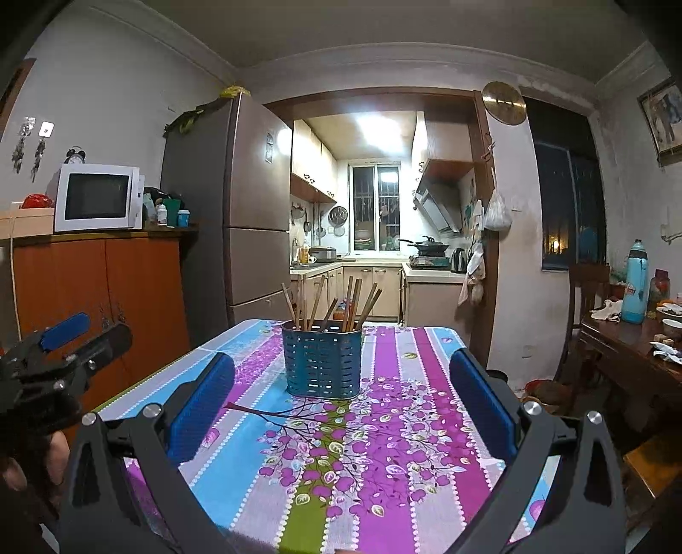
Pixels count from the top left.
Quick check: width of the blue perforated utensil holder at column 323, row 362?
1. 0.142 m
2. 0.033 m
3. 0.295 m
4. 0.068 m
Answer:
1
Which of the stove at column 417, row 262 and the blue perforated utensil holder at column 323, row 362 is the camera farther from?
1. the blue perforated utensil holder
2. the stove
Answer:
2
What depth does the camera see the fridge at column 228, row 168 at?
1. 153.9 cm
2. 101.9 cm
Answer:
2
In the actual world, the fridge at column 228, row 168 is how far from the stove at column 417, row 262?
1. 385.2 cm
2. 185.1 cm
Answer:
2
